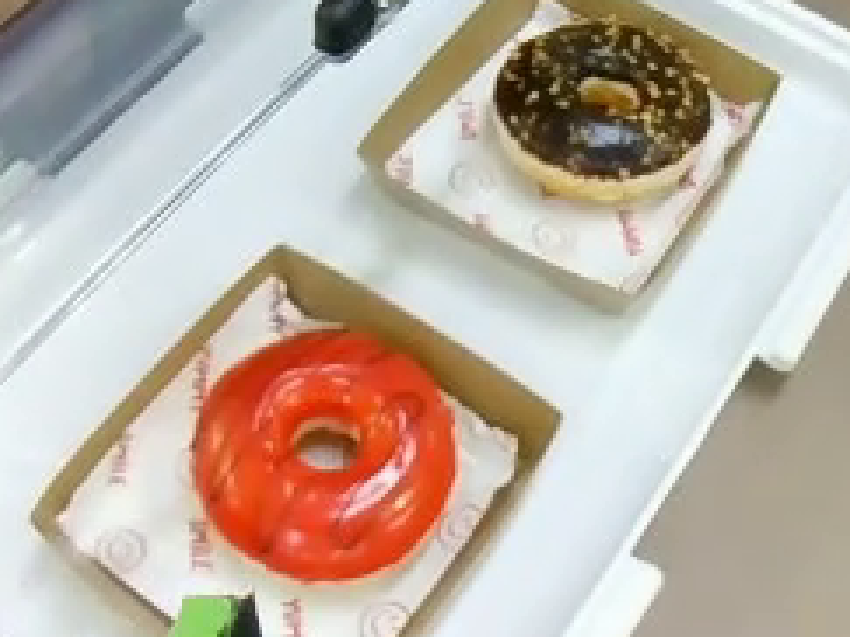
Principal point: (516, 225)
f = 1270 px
Input: Give me the signed offset of the donut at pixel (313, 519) from the camera along each of the axes x right, y up, z forward, in centimeters.
Output: [-6.7, -9.7, 40.6]
